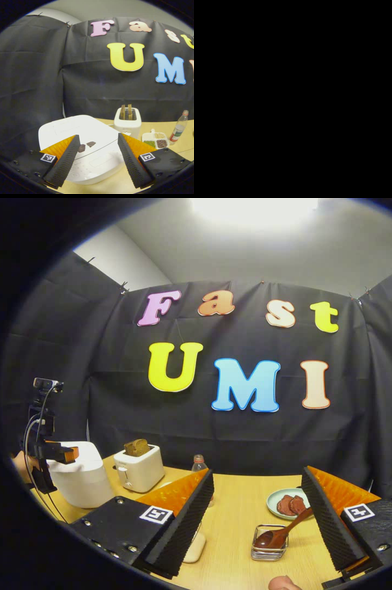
(1) How far is the light wooden tabletop @ [239, 519] from where the picture was taken?
Solution: Somewhere near 40.5 centimeters.
(2) Determine the distance from the surface at [228, 401] to the pale green plate @ [280, 494].
Solution: Best guess: 56.5 centimeters.
(3) Estimate the distance between the camera and the pale green plate @ [280, 494].
Solution: Maybe 48.4 centimeters.
(4) the depth at the surface at [250, 352]?
Solution: About 88.7 centimeters.
(5) How far do you reckon the surface at [373, 343] is from the surface at [229, 521]?
Solution: 123.1 centimeters or so.
